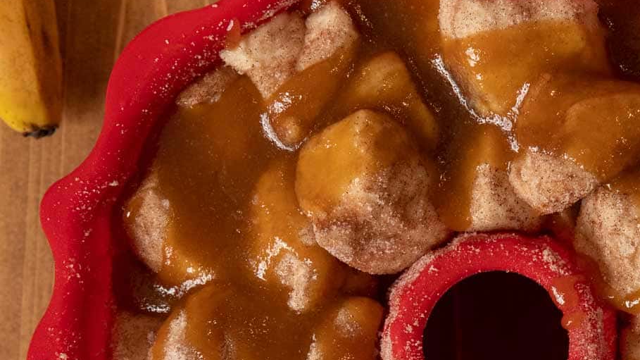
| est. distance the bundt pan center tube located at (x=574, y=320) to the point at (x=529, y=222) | 0.031 meters |
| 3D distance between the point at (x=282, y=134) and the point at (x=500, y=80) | 0.064 meters |
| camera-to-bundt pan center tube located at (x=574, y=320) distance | 0.483 meters |
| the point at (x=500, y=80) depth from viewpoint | 0.483 meters |
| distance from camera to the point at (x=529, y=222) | 0.493 meters |
